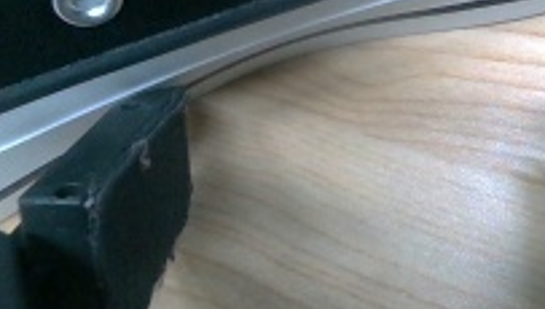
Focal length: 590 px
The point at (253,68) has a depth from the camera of 12 centimetres.
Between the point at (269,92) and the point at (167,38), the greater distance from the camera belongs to the point at (269,92).
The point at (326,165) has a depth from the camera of 11 centimetres.
